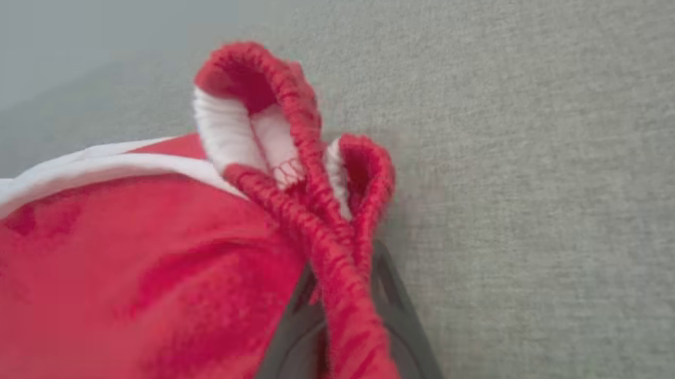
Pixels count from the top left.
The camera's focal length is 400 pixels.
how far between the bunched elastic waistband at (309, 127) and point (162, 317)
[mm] 74 millimetres
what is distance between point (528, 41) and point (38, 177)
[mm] 216 millimetres
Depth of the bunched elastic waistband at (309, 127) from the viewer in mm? 100 millimetres
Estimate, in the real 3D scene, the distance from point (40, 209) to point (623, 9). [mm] 254 millimetres
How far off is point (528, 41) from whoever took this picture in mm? 146 millimetres
